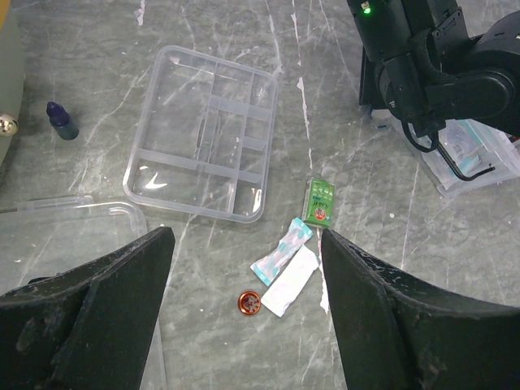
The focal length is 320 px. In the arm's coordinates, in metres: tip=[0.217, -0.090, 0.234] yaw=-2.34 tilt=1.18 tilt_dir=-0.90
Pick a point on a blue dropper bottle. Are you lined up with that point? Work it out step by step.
Blue dropper bottle: pixel (61, 120)
Where the gripper would land, going straight down: (203, 270)
Error right in the image ≈ -0.157 m
Error up in the image ≈ 0.142 m
Image right, in the arm's axes = (cos(yaw), sin(yaw)) = (cos(-2.34), sin(-2.34)) = (-0.696, -0.718)
Image up, in the arm's axes = (-sin(yaw), cos(yaw)) = (0.718, -0.696)
Move = error right × image right + error up × image up = -0.157 × (-0.696, -0.718) + 0.142 × (0.718, -0.696) = (0.211, 0.014) m
New position = tip + move = (0.217, -0.090) + (0.211, 0.014) = (0.428, -0.076) m
Distance to move = √(0.211² + 0.014²) = 0.211 m
Lined up (within 0.02 m)? 0.211 ≥ 0.02, so no
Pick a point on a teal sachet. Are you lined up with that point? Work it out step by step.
Teal sachet: pixel (282, 250)
Where the gripper would land, going straight down: (203, 270)
Error right in the image ≈ 0.091 m
Error up in the image ≈ 0.024 m
Image right, in the arm's axes = (cos(yaw), sin(yaw)) = (cos(-2.34), sin(-2.34)) = (-0.696, -0.718)
Image up, in the arm's axes = (-sin(yaw), cos(yaw)) = (0.718, -0.696)
Move = error right × image right + error up × image up = 0.091 × (-0.696, -0.718) + 0.024 × (0.718, -0.696) = (-0.046, -0.082) m
New position = tip + move = (0.217, -0.090) + (-0.046, -0.082) = (0.171, -0.172) m
Distance to move = √((-0.046)² + (-0.082)²) = 0.094 m
Lined up (within 0.02 m)? 0.094 ≥ 0.02, so no
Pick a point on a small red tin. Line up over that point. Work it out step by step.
Small red tin: pixel (249, 302)
Where the gripper would land, going straight down: (203, 270)
Error right in the image ≈ 0.052 m
Error up in the image ≈ -0.036 m
Image right, in the arm's axes = (cos(yaw), sin(yaw)) = (cos(-2.34), sin(-2.34)) = (-0.696, -0.718)
Image up, in the arm's axes = (-sin(yaw), cos(yaw)) = (0.718, -0.696)
Move = error right × image right + error up × image up = 0.052 × (-0.696, -0.718) + (-0.036) × (0.718, -0.696) = (-0.062, -0.012) m
New position = tip + move = (0.217, -0.090) + (-0.062, -0.012) = (0.155, -0.102) m
Distance to move = √((-0.062)² + (-0.012)²) = 0.063 m
Lined up already (within 0.02 m)? 0.063 ≥ 0.02, so no
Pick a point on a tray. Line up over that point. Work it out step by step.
Tray: pixel (203, 154)
Where the gripper would land, going straight down: (203, 270)
Error right in the image ≈ -0.008 m
Error up in the image ≈ 0.139 m
Image right, in the arm's axes = (cos(yaw), sin(yaw)) = (cos(-2.34), sin(-2.34)) = (-0.696, -0.718)
Image up, in the arm's axes = (-sin(yaw), cos(yaw)) = (0.718, -0.696)
Move = error right × image right + error up × image up = -0.008 × (-0.696, -0.718) + 0.139 × (0.718, -0.696) = (0.105, -0.091) m
New position = tip + move = (0.217, -0.090) + (0.105, -0.091) = (0.322, -0.181) m
Distance to move = √(0.105² + (-0.091)²) = 0.139 m
Lined up already (within 0.02 m)? 0.139 ≥ 0.02, so no
